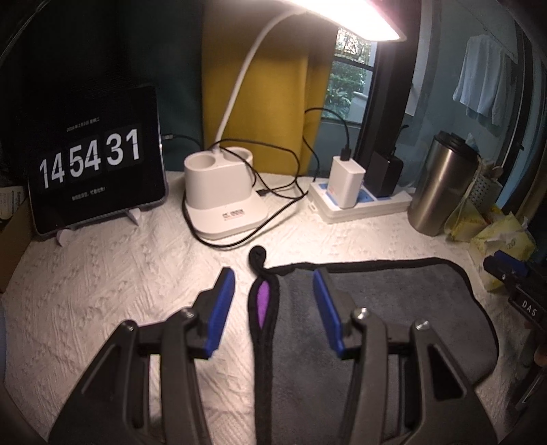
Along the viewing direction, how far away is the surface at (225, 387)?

124 mm

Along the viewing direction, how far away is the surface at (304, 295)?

184 mm

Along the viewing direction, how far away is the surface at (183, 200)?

283 mm

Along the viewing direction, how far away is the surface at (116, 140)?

215 mm

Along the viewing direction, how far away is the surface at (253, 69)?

197 mm

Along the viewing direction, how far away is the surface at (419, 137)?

1700 mm

